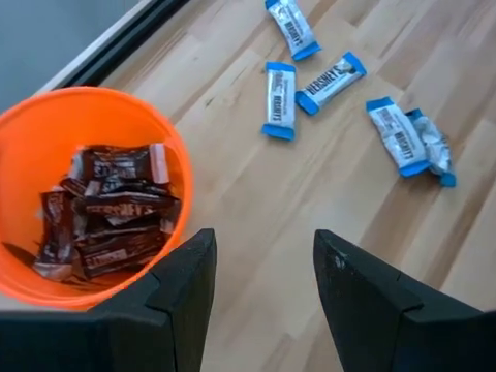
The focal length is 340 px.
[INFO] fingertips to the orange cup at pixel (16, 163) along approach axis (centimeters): 14.2
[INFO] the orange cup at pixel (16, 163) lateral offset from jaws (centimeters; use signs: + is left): 17.6
